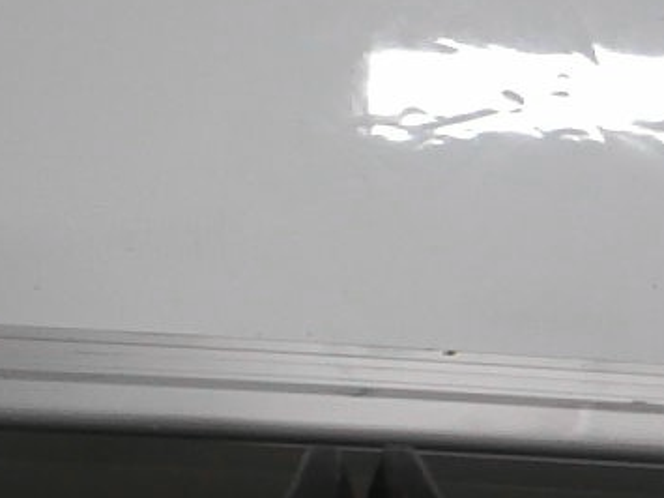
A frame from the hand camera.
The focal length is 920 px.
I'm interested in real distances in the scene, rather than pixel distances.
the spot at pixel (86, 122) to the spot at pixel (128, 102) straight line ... 1.1 centimetres.
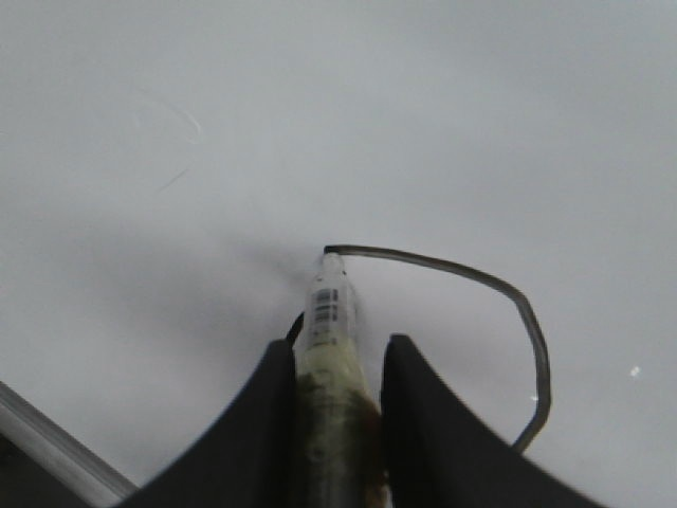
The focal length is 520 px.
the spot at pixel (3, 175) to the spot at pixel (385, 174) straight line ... 15.1 centimetres.
